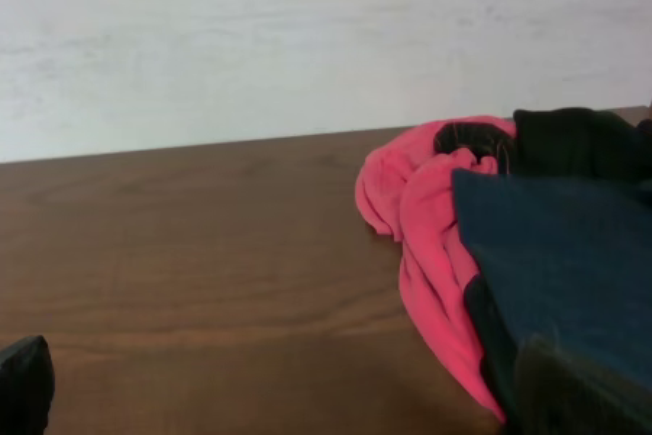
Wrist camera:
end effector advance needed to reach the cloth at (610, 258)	213 mm.
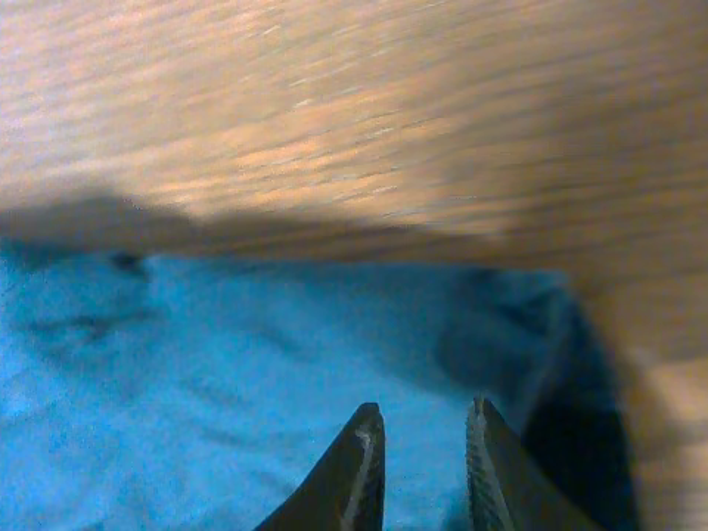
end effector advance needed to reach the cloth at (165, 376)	70 mm.
